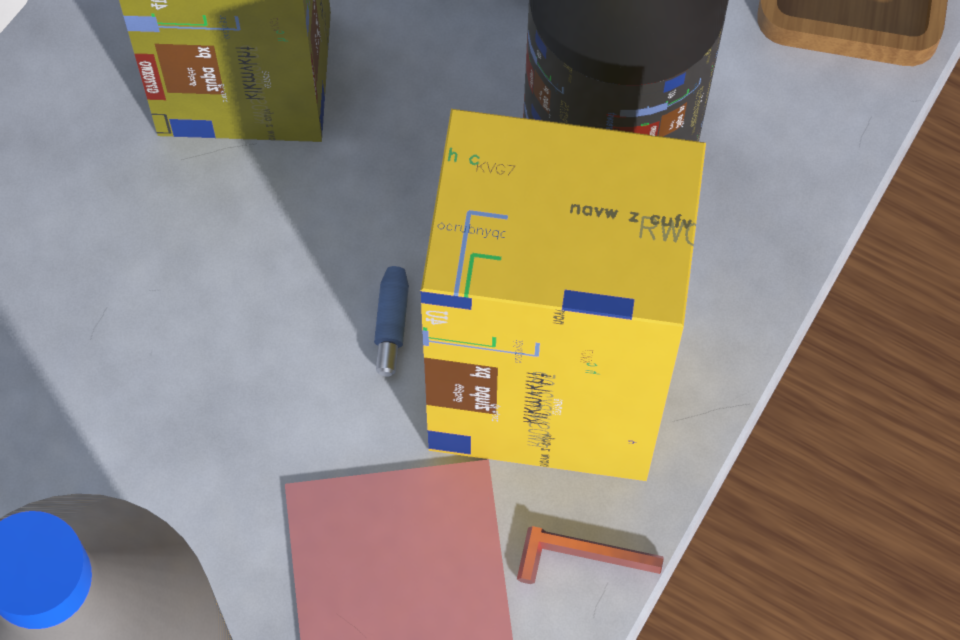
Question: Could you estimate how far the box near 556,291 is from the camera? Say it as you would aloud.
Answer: eighty-two centimetres

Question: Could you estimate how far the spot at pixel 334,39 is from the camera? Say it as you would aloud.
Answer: one hundred six centimetres

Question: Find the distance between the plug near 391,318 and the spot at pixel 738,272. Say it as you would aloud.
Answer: fifteen centimetres

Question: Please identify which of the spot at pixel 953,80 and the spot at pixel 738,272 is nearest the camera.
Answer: the spot at pixel 738,272

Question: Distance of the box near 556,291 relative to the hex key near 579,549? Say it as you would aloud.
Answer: eighteen centimetres

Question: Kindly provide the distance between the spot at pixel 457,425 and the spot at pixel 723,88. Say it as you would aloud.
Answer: twenty-one centimetres

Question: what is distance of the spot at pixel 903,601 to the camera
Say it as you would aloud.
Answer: one hundred eighty-five centimetres

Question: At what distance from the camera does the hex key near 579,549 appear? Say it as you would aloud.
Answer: ninety-seven centimetres

